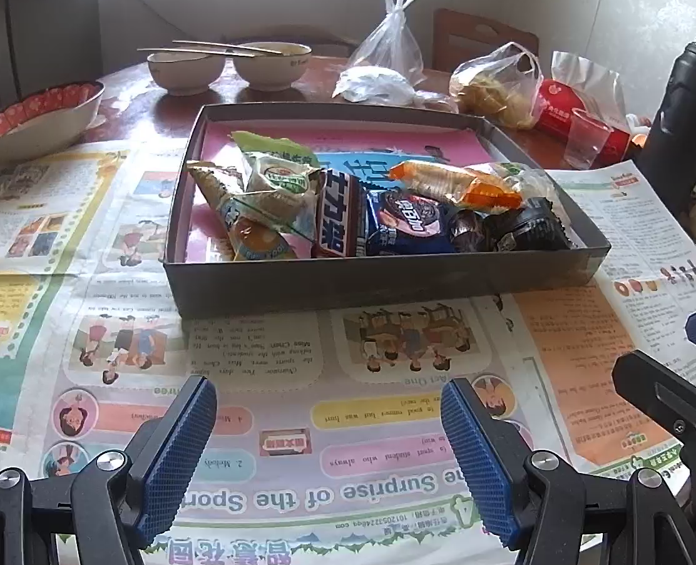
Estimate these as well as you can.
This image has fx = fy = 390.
i need the depth for the orange packet at pixel [457, 180]
Give it in inches.
Answer: 9.4 inches
What is the depth value of the red-and-white bar at pixel [337, 214] (inches)?
Answer: 8.5 inches
What depth would a depth sensor at the camera report for the dark blue packet at pixel [407, 221] (inches)?
Answer: 9.2 inches
Give me the depth of the black packet at pixel [529, 224]. Give it in inches.
Answer: 8.9 inches
What is the distance between the camera and the shallow dark cardboard box at pixel [383, 286] (inches)?
Answer: 8.4 inches
Estimate how far from the lens the green-and-white packet at pixel [277, 171] is. Give it in inches.
Answer: 8.3 inches
